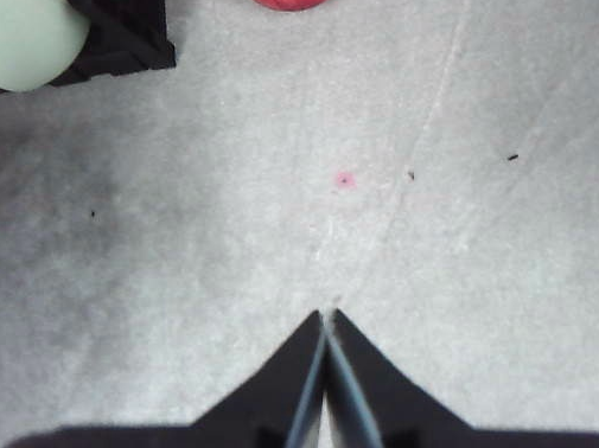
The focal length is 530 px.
What distance is there between the spot at (228, 123) and the spot at (344, 401), in centimetres? Just the number.
=> 24.5
Estimate the distance that separates the point near (6, 20) and the spot at (228, 390). Measure in centimetres. Just the number.
=> 21.1
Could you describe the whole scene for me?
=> A mostly bare, mottled grey surface fills the view, with a small pink spot and a few dark specks on it. A pale green rounded object and a black angular one are partly visible at the top left, and the edge of something red shows at the top. The dark, blurry tips of a gripper come in from the bottom.
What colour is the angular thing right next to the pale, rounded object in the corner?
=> Black
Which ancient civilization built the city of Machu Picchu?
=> The Inca built Machu Picchu in the 15th century.
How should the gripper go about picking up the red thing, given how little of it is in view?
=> Move the camera until the whole red object is visible, then close the gripper on it gently.
